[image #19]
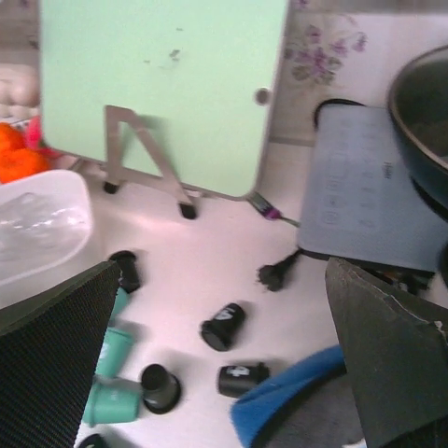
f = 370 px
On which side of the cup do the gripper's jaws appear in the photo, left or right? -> right
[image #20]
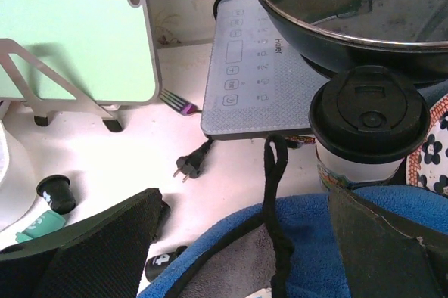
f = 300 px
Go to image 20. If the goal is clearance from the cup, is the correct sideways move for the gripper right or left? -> left
